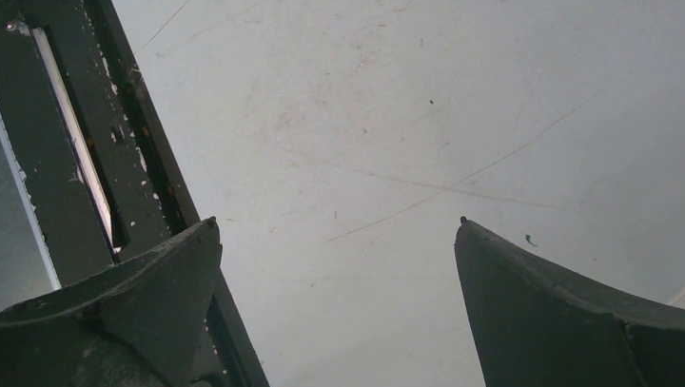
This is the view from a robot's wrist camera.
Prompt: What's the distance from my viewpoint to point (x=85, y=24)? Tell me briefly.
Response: Point (x=85, y=24) appears at a camera distance of 38.5 centimeters.

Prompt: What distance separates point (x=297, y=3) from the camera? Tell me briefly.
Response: The camera sees point (x=297, y=3) at a depth of 36.2 centimeters.

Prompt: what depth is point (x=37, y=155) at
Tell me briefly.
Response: Relative to the camera, point (x=37, y=155) sits at a depth of 38.4 centimeters.

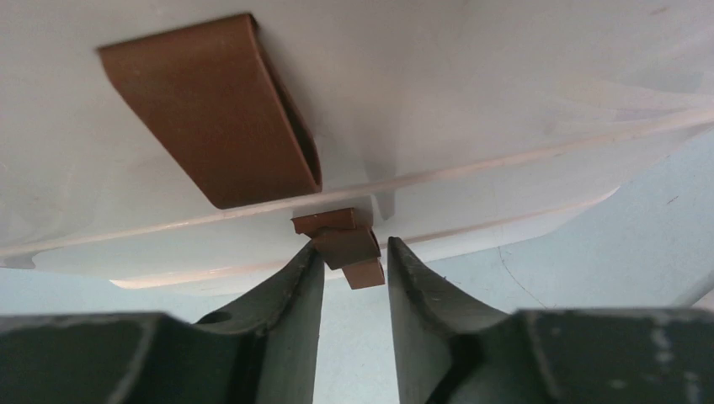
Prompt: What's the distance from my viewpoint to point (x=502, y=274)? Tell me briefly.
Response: Point (x=502, y=274) appears at a camera distance of 23.4 centimeters.

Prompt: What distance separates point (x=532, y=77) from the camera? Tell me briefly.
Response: The camera sees point (x=532, y=77) at a depth of 7.1 centimeters.

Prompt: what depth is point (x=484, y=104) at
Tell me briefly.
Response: Relative to the camera, point (x=484, y=104) sits at a depth of 7.7 centimeters.

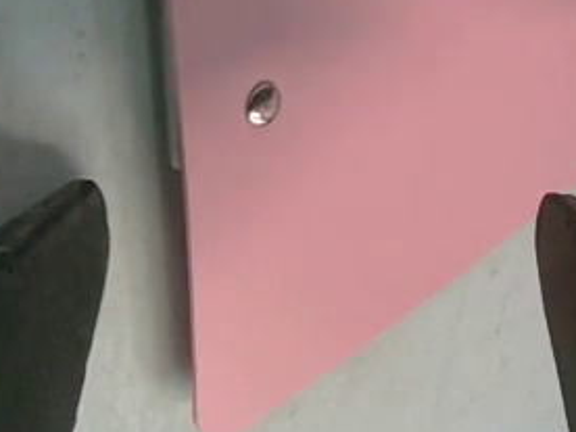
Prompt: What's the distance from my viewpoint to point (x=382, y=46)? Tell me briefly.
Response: Point (x=382, y=46) appears at a camera distance of 18.7 centimeters.

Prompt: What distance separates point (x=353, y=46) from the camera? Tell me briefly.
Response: The camera sees point (x=353, y=46) at a depth of 18.0 centimeters.

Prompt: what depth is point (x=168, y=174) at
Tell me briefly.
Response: Relative to the camera, point (x=168, y=174) sits at a depth of 16.5 centimeters.

